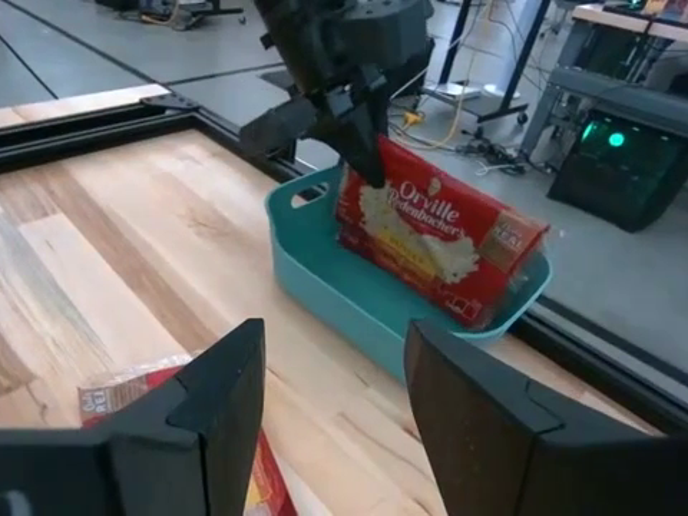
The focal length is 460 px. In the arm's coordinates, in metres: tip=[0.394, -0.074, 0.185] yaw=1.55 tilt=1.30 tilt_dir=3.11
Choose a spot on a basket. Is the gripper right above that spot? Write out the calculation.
Basket: pixel (367, 324)
Going straight down, the gripper lands: below the image
Gap right in the image ≈ 0.051 m
Gap up in the image ≈ 0.163 m
Image right, in the arm's axes = (cos(yaw), sin(yaw)) = (cos(1.55), sin(1.55)) = (0.021, 1.000)
Image up, in the arm's axes = (-sin(yaw), cos(yaw)) = (-1.000, 0.021)
Move = gap right × image right + gap up × image up = 0.051 × (0.021, 1.000) + 0.163 × (-1.000, 0.021) = (-0.162, 0.054) m
Target = tip + move = (0.394, -0.074) + (-0.162, 0.054) = (0.232, -0.020) m
Distance to move = √((-0.162)² + 0.054²) = 0.171 m
Lined up (within 0.02 m)? 0.171 ≥ 0.02, so no
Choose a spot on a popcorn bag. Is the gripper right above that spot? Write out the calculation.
Popcorn bag: pixel (424, 227)
Going straight down, the gripper lands: below the image
Gap right in the image ≈ 0.108 m
Gap up in the image ≈ 0.259 m
Image right, in the arm's axes = (cos(yaw), sin(yaw)) = (cos(1.55), sin(1.55)) = (0.021, 1.000)
Image up, in the arm's axes = (-sin(yaw), cos(yaw)) = (-1.000, 0.021)
Move = gap right × image right + gap up × image up = 0.108 × (0.021, 1.000) + 0.259 × (-1.000, 0.021) = (-0.257, 0.113) m
Target = tip + move = (0.394, -0.074) + (-0.257, 0.113) = (0.137, 0.039) m
Distance to move = √((-0.257)² + 0.113²) = 0.281 m
Lined up (within 0.02 m)? 0.281 ≥ 0.02, so no
